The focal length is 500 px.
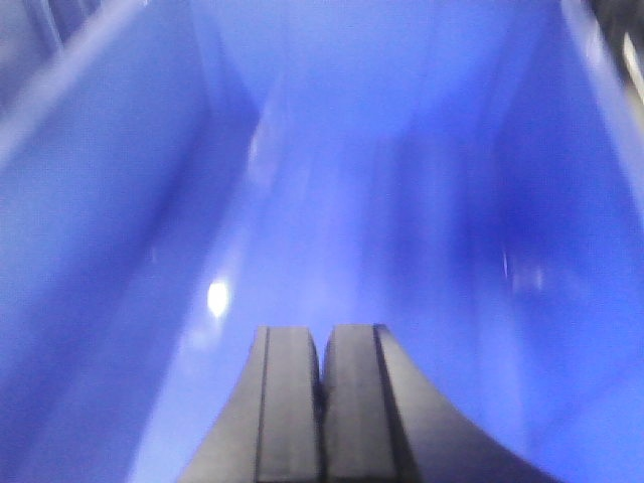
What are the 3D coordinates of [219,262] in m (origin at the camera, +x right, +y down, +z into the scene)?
(-0.084, 0.030, 0.415)

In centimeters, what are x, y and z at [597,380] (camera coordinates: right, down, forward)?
(14.5, 8.2, 26.4)

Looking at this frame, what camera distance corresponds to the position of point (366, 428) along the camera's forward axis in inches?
3.25

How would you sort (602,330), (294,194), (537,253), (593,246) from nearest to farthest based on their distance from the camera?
1. (602,330)
2. (593,246)
3. (537,253)
4. (294,194)

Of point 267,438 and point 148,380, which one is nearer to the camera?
point 267,438

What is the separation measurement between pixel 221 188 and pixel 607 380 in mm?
341

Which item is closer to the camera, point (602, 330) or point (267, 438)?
point (267, 438)

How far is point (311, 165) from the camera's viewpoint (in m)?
0.496

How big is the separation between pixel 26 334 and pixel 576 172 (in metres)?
0.348

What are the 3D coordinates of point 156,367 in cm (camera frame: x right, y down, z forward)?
(-11.5, 10.0, 35.2)

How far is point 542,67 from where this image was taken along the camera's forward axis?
1.377 feet

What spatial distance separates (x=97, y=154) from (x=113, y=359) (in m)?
0.143

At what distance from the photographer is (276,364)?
0.312ft

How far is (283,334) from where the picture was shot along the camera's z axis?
104 mm

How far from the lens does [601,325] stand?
0.883ft

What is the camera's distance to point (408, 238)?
43.9cm

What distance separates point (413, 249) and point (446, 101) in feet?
0.550

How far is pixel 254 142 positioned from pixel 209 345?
0.230 meters

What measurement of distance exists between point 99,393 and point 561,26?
1.429 ft

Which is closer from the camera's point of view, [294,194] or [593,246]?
[593,246]

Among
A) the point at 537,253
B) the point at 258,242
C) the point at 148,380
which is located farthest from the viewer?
the point at 258,242

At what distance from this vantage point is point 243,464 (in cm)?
7.2

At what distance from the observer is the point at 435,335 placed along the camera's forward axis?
37.7cm
